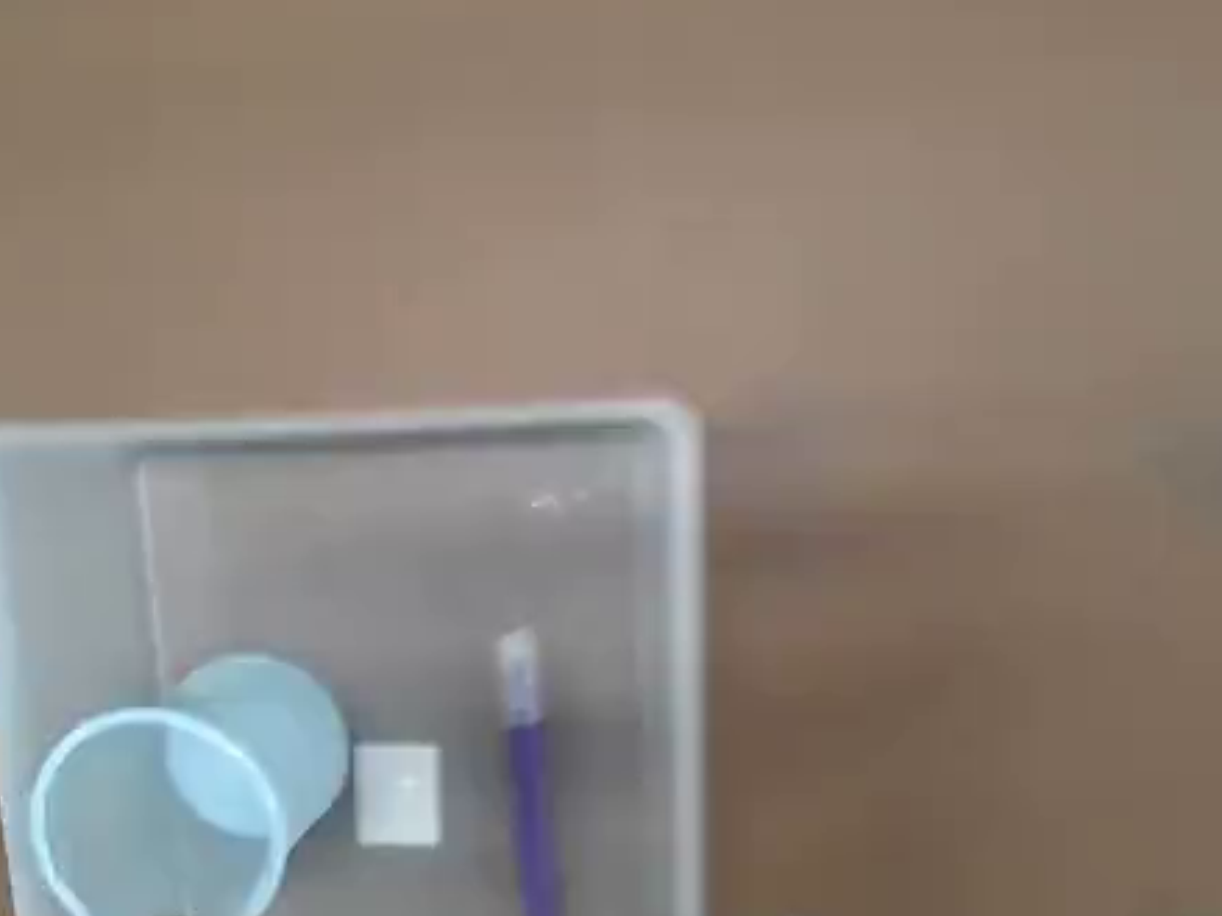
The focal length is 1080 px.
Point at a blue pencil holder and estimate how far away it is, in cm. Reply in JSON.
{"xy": [165, 806], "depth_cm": 47.0}
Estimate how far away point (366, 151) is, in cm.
41.8
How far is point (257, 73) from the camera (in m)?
0.41
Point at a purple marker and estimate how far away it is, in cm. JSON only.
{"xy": [530, 817], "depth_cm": 45.8}
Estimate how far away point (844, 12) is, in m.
0.40
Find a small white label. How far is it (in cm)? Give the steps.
Location: (393, 794)
Edge pixels: (398, 744), (398, 847)
Size in the image = 847 − 744 = 103 px
Physical size ≈ 4.6 cm
Distance from the camera = focal length × physical size / size in the image = 1080 × 4.6 / 103 = 48.2 cm
